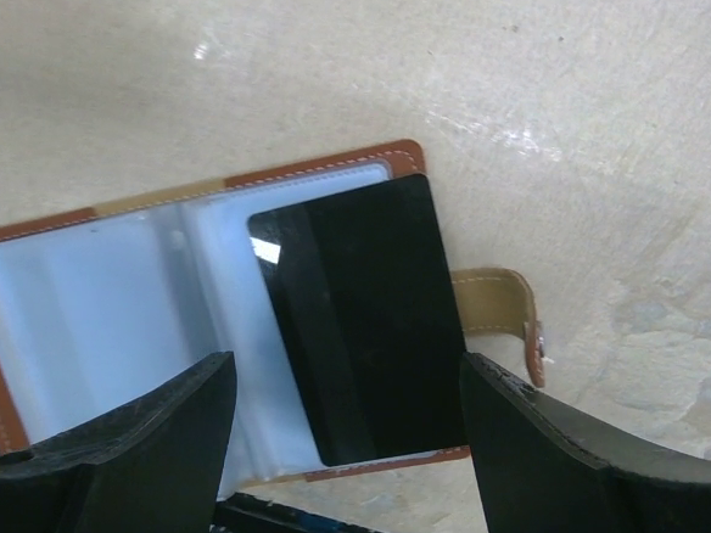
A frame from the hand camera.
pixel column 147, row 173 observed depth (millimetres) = 161
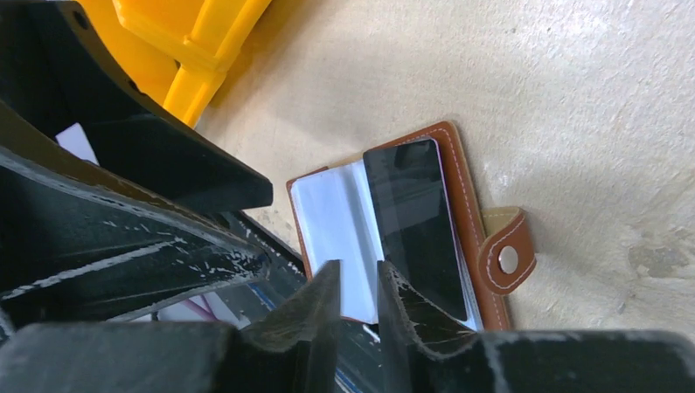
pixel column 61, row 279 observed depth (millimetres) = 127
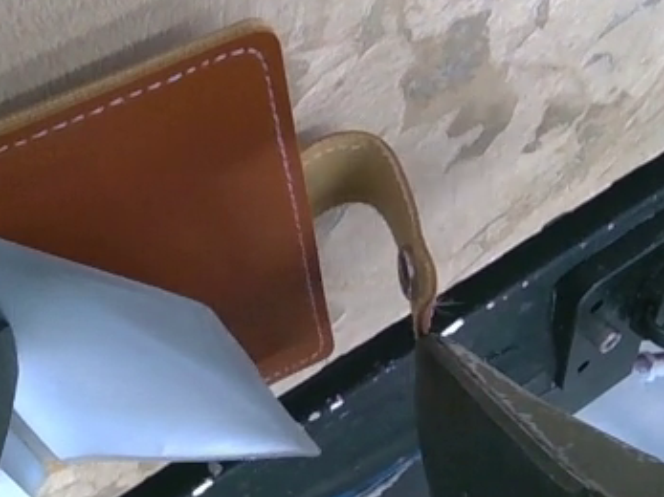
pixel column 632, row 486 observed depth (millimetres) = 84
